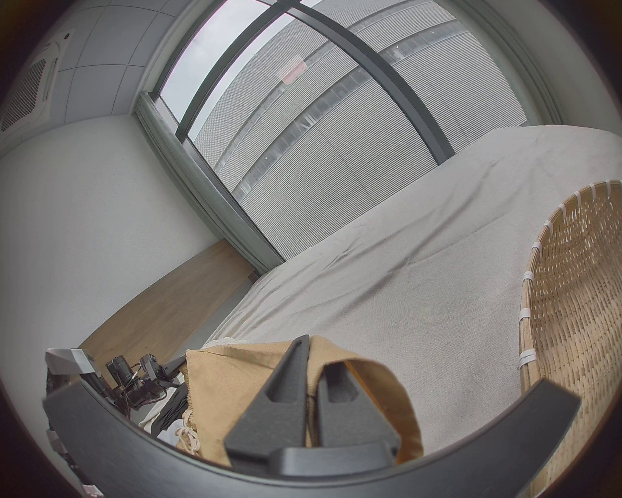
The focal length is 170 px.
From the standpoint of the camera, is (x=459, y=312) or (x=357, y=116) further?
(x=357, y=116)

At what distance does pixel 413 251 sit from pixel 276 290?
0.627 metres

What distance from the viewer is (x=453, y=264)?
22.3cm

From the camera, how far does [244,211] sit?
133.9cm

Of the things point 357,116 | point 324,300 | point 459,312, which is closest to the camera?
point 459,312

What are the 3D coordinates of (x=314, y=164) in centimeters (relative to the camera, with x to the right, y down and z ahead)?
(2.4, -54.3, 101.1)

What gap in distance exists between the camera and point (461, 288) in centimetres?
18.2

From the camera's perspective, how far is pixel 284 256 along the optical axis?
1380 mm

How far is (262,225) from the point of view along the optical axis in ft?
4.390

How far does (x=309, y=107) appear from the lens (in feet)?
2.805

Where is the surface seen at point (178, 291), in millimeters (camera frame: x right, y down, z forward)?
(-838, 267, 879)

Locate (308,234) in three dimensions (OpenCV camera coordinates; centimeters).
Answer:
(-1.3, -11.1, 122.8)

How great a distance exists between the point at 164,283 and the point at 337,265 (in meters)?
1.054

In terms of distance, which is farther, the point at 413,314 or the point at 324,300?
the point at 324,300

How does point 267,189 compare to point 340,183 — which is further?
point 267,189

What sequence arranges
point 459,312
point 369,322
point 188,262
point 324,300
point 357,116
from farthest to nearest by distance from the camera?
point 188,262, point 357,116, point 324,300, point 369,322, point 459,312

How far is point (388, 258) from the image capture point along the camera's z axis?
0.376 metres

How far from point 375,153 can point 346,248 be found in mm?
657

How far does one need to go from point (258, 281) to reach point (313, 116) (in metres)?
1.244

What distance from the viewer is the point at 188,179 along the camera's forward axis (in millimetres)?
1143

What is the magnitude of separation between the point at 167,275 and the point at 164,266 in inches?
4.43

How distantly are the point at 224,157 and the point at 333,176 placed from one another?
0.920m

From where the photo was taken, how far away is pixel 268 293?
2.611 ft
